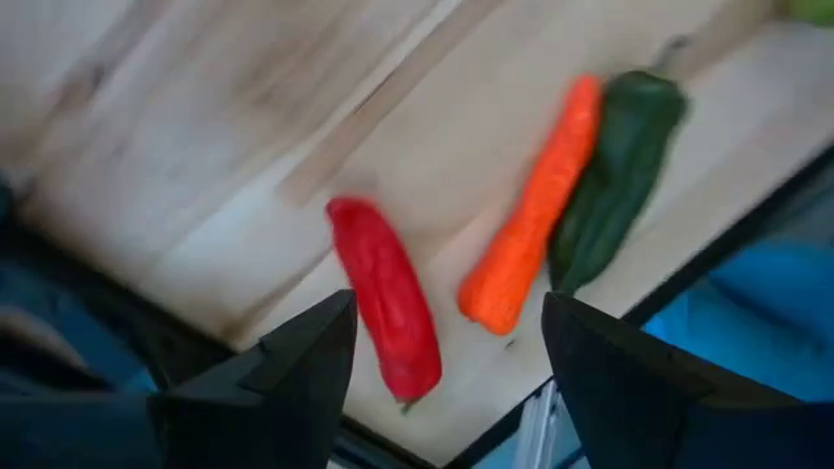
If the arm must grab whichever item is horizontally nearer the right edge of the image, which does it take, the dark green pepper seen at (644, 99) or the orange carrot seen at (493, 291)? the dark green pepper
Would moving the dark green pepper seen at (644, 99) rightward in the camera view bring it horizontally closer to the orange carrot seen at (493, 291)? no
